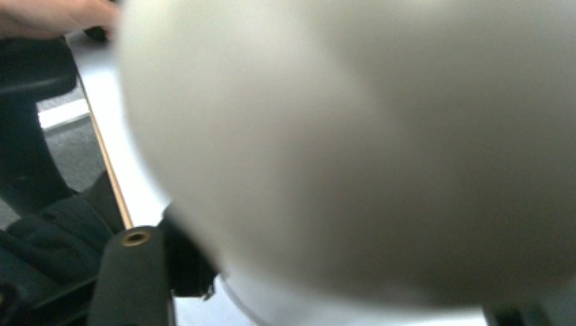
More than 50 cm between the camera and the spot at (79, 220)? Nope
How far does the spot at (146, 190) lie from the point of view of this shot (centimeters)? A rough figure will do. About 21 cm
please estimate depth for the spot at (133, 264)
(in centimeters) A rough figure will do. About 6 cm
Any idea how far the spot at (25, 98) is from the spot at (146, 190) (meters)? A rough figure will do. About 0.17 m
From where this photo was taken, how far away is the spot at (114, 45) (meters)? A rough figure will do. About 0.30 m
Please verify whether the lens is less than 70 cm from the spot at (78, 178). Nope
